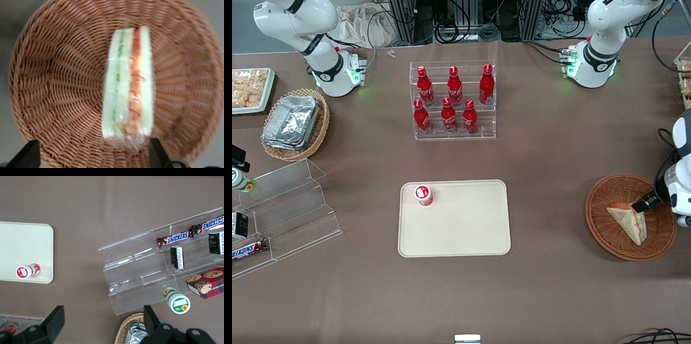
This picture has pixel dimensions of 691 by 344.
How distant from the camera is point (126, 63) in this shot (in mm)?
214

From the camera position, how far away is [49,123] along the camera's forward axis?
299 mm

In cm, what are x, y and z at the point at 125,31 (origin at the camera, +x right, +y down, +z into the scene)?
(1.8, -7.1, 24.9)

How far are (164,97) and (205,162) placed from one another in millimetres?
143

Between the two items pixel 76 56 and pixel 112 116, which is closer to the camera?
pixel 112 116

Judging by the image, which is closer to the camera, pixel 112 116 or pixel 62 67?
pixel 112 116

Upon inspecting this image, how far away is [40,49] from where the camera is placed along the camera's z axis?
26.6 centimetres

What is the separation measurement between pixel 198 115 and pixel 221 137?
84 mm

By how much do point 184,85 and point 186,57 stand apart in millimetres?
44

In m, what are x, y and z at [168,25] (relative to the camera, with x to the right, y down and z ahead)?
(0.079, -0.082, 0.253)

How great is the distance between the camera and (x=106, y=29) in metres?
0.272

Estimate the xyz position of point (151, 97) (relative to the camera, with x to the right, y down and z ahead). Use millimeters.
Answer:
(41, 14, 194)

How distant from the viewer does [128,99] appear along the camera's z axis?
188 mm

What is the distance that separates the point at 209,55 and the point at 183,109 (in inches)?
3.80

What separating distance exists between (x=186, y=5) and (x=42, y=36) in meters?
0.191

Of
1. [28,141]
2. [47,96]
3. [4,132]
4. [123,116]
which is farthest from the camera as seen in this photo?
[4,132]

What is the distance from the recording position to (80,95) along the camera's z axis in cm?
29.7

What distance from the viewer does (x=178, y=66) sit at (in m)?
0.277

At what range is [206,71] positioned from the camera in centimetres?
24.6

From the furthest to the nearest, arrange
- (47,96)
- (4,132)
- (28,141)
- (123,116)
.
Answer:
(4,132)
(47,96)
(28,141)
(123,116)

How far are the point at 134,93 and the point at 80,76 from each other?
0.124 meters

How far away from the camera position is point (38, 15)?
0.236 meters

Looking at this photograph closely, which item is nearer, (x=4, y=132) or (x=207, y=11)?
(x=207, y=11)
